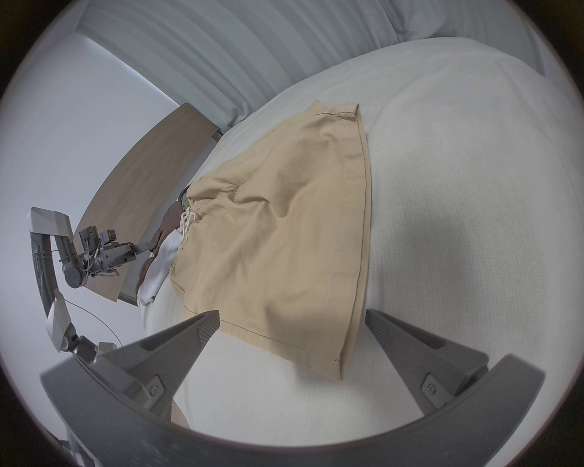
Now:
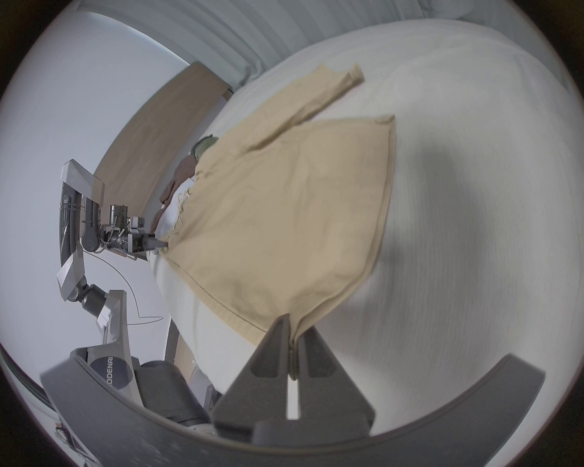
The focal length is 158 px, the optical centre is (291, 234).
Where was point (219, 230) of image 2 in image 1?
[202, 309]
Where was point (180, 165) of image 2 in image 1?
[168, 213]
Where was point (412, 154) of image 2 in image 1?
[420, 232]
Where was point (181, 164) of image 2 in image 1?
[168, 211]
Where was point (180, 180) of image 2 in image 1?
[167, 230]
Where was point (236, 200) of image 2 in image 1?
[218, 276]
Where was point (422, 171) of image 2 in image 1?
[433, 258]
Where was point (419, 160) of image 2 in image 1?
[429, 240]
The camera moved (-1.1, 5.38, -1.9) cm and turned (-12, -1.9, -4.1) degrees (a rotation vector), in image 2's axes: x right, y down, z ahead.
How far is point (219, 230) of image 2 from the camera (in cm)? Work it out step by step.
In image 1: (202, 309)
Lens distortion: too large to triangulate
Depth ~ 20.9 cm
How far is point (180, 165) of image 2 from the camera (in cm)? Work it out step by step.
In image 1: (168, 213)
Lens distortion: too large to triangulate
Depth ~ 55.1 cm
